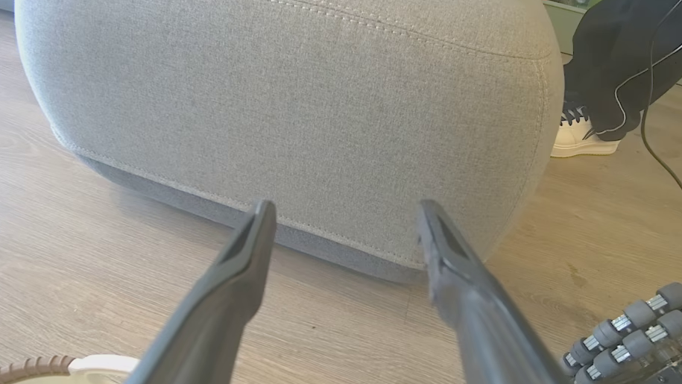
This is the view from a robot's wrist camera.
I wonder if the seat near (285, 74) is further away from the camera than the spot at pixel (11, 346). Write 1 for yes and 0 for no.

0

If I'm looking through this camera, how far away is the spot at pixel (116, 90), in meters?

0.359m.

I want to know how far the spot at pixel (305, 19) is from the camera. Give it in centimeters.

27.7cm.

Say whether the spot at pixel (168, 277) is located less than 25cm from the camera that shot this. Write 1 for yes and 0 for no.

0

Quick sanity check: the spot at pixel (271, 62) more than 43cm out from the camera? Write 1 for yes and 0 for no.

0

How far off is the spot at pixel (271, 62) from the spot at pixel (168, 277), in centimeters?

31.2cm.

